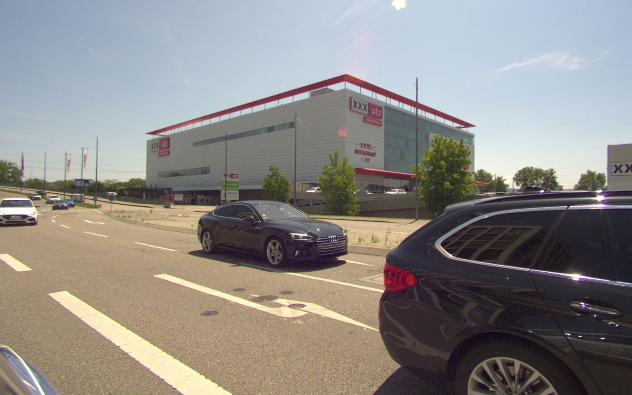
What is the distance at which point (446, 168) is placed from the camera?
108 feet

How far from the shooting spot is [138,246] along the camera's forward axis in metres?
11.6

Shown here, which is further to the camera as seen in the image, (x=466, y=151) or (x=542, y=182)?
(x=466, y=151)

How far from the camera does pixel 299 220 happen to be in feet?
27.1

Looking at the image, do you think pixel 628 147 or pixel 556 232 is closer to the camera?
pixel 556 232

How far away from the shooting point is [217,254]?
9.80 m

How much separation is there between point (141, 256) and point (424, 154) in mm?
28903

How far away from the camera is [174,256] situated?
9.53 meters

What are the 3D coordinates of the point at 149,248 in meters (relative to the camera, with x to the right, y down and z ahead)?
(-5.01, 1.48, 11.31)

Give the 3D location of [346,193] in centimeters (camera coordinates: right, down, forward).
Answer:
(355, -45, 4196)

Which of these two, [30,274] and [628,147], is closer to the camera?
[30,274]

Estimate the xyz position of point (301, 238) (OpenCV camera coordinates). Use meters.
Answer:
(-0.29, 0.80, 7.53)

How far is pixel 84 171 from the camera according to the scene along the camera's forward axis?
7514cm

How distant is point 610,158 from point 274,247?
33.4m

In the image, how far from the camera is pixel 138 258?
9.22 metres

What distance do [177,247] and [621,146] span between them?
34.3m

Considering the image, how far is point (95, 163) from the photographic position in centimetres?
6201

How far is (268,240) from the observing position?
26.5 ft

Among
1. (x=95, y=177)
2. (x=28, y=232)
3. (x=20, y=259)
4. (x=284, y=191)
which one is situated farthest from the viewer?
(x=95, y=177)

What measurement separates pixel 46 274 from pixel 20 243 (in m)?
7.11

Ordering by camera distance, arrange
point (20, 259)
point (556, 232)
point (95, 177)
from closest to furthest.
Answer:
point (556, 232)
point (20, 259)
point (95, 177)

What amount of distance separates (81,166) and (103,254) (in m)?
77.8

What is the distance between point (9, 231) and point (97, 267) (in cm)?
1340
